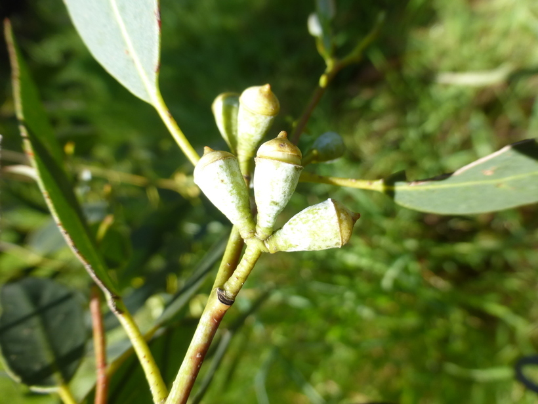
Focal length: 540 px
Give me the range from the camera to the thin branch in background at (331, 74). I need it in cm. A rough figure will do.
10 cm.
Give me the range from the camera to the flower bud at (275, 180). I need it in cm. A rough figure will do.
7 cm.
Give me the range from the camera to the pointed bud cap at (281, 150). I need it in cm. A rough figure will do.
7 cm.
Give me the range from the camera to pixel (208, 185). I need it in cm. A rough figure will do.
7 cm.
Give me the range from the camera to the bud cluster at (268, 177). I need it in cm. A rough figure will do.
7 cm.
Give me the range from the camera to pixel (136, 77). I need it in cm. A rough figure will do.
10 cm.
